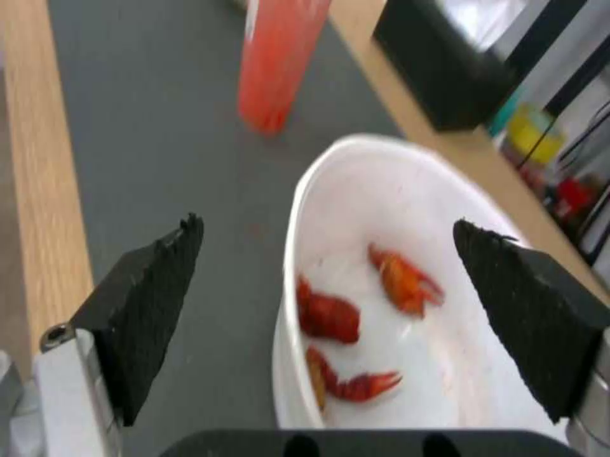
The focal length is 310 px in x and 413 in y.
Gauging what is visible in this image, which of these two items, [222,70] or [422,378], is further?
[222,70]

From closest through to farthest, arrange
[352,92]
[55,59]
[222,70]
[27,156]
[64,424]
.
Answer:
[64,424]
[27,156]
[55,59]
[222,70]
[352,92]

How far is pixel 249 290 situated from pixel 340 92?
28.1 centimetres

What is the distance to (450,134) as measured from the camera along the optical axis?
20.43 inches

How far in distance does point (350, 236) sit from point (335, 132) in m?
0.14

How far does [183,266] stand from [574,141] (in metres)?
1.78

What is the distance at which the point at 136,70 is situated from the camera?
311 mm

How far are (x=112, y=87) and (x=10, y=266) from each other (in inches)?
5.98

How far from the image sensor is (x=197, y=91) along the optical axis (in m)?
0.33

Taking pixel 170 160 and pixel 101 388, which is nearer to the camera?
pixel 101 388

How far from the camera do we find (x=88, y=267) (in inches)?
8.26

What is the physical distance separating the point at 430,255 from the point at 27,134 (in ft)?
1.13

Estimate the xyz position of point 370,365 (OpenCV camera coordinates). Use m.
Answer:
(0.054, 0.087, 0.260)

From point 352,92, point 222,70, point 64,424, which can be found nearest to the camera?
point 64,424

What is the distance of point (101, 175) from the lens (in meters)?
0.24

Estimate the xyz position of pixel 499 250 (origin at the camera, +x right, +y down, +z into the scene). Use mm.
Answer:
(64, 6, 101)

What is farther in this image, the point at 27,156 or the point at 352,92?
the point at 352,92

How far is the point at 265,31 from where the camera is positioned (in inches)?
10.45

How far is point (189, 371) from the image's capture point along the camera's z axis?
20.6 centimetres

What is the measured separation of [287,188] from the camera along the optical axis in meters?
0.32

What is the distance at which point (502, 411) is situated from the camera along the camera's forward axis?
0.24 m

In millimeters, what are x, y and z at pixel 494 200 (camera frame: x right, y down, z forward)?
(289, -31, 471)

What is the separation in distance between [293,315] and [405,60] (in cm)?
48.2
